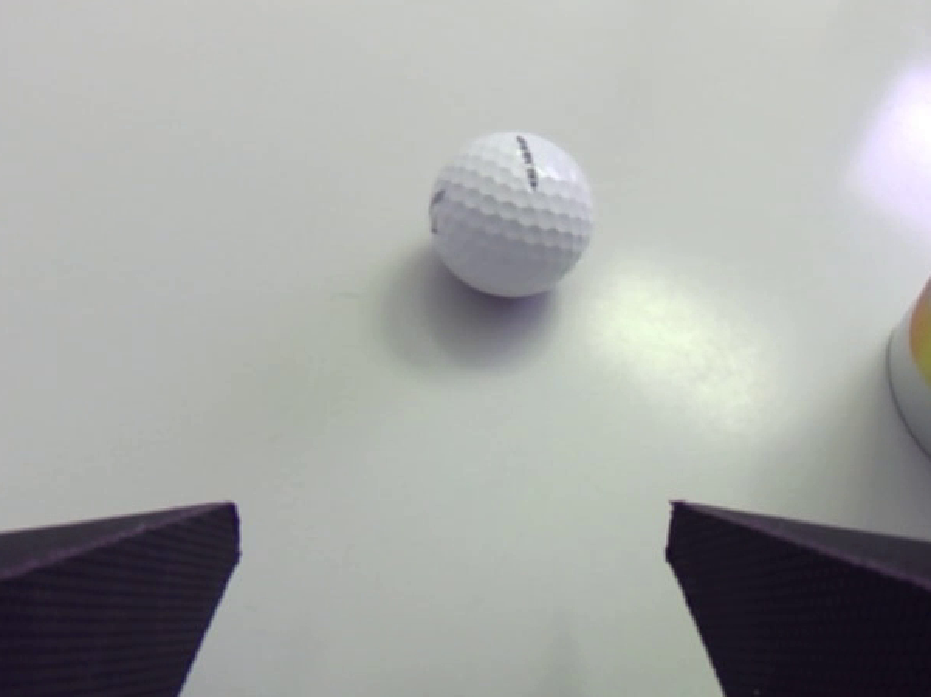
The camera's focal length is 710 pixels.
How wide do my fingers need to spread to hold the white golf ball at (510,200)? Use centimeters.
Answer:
4.1 centimeters
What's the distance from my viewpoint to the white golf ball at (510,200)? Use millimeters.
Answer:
164 millimeters
